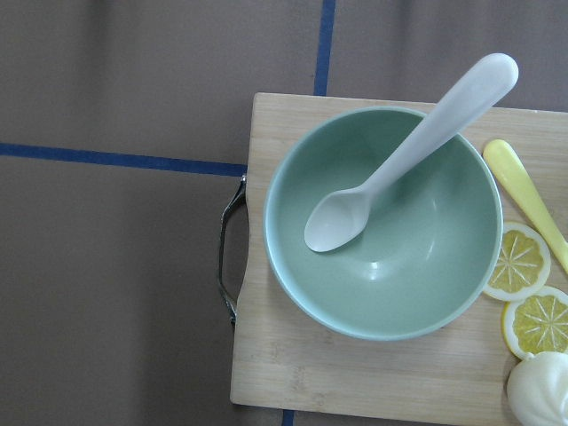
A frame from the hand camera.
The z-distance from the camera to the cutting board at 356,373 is twelve inches.
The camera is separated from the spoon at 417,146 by nine inches.
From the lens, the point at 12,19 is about thirteen inches away.
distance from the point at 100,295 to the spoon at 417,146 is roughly eleven inches
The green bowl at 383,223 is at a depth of eleven inches.
